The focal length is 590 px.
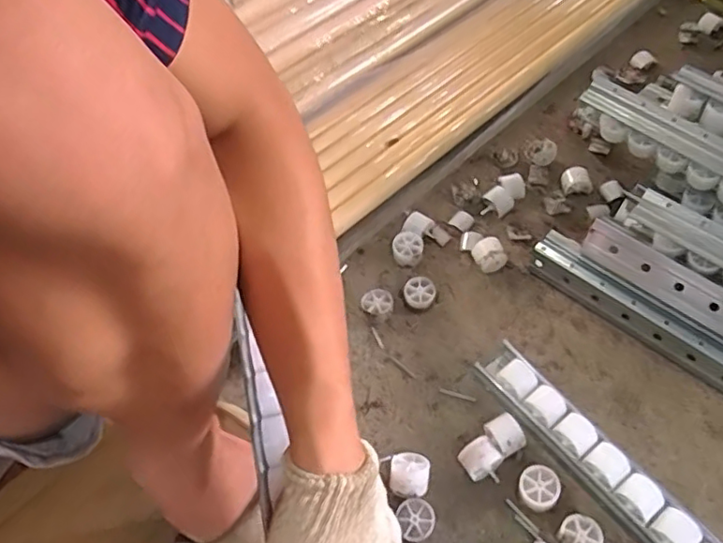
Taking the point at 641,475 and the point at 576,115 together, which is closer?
the point at 641,475

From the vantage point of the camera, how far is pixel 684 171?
0.604 metres

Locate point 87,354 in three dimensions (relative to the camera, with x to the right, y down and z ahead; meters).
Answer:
(-0.123, 0.038, 0.278)

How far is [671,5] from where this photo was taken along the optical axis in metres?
0.913

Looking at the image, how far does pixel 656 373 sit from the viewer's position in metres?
0.578

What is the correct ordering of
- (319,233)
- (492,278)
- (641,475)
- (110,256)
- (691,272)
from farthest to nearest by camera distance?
(492,278) > (691,272) > (641,475) > (319,233) > (110,256)

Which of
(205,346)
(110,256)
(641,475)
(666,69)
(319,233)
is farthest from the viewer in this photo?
(666,69)

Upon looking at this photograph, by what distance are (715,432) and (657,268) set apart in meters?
0.166

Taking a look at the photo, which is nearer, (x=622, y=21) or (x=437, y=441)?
(x=437, y=441)

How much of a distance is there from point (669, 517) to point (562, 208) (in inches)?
14.51

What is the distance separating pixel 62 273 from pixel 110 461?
0.395 metres

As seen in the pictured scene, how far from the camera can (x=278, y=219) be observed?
350 millimetres

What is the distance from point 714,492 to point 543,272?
271 mm

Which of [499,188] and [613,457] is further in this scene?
[499,188]

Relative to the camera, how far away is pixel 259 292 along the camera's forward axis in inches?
14.13

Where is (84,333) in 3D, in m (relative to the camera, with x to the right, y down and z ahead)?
(-0.119, 0.027, 0.265)

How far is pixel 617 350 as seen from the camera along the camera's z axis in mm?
595

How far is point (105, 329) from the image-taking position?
0.878 ft

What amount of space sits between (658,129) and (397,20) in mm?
461

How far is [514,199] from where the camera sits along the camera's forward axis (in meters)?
0.725

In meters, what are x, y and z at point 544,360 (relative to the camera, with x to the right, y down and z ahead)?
(0.192, 0.093, 0.602)

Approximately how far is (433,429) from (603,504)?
16.7 cm

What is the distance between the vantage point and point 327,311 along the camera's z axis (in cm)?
35.7
